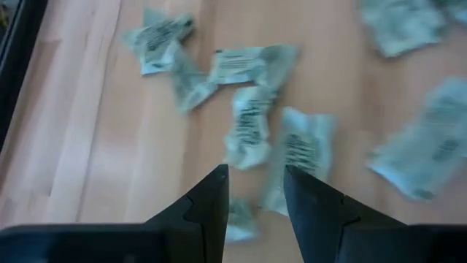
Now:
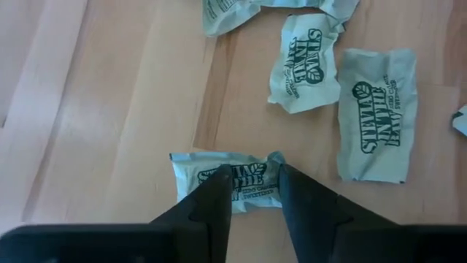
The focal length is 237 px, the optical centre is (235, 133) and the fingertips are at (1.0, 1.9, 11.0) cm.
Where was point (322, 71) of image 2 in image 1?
[260, 134]
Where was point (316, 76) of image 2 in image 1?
[255, 138]
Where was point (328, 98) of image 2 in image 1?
[263, 157]
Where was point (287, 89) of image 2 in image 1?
[237, 149]
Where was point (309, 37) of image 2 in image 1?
[249, 106]
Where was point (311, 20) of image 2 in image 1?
[251, 92]
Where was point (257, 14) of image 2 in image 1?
[215, 90]
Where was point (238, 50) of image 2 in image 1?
[206, 117]
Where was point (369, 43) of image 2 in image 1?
[299, 103]
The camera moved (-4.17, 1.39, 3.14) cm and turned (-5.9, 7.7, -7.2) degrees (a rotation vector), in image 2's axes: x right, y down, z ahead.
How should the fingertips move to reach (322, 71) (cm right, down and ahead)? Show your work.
Same point in image 1: (260, 134)
Lens distortion: small
Corrected for the turn = (260, 134) rotated by (5.9, -7.7, 7.2) degrees = (229, 111)
Disparity in x = 229 - 322 = -93 px
Pixels from centre = 229 - 235 = -6 px
Depth = (focal length · move right - pixels from centre · move ahead) / disparity = (237 · (-4.17) - (-6) · 3.14) / (-93) = (-988.29 - (-18.84)) / (-93) = -969.45 / (-93) = 10.4 cm
Right of the camera = (x - centre x) · depth / focal length = (322 - 235) · 10.4 / 237 = 3.8 cm
Down from the camera = (y - centre y) · depth / focal length = (71 - 133) · 10.4 / 237 = -2.7 cm
From the fingertips = (right, down, depth) - fingertips = (3.8, -2.7, 10.4) - (1.0, 1.9, 11.0) = (2.8, -4.6, -0.6) cm
Between the fingers? no
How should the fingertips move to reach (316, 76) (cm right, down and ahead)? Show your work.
Same point in image 1: (255, 138)
Lens distortion: small
Corrected for the turn = (255, 138) rotated by (5.9, -7.7, 7.2) degrees = (224, 114)
Disparity in x = 224 - 316 = -92 px
Pixels from centre = 224 - 235 = -11 px
Depth = (focal length · move right - pixels from centre · move ahead) / disparity = (237 · (-4.17) - (-11) · 3.14) / (-92) = (-988.29 - (-34.54)) / (-92) = -953.75 / (-92) = 10.4 cm
Right of the camera = (x - centre x) · depth / focal length = (316 - 235) · 10.4 / 237 = 3.6 cm
Down from the camera = (y - centre y) · depth / focal length = (76 - 133) · 10.4 / 237 = -2.5 cm
From the fingertips = (right, down, depth) - fingertips = (3.6, -2.5, 10.4) - (1.0, 1.9, 11.0) = (2.6, -4.4, -0.6) cm
Between the fingers? no
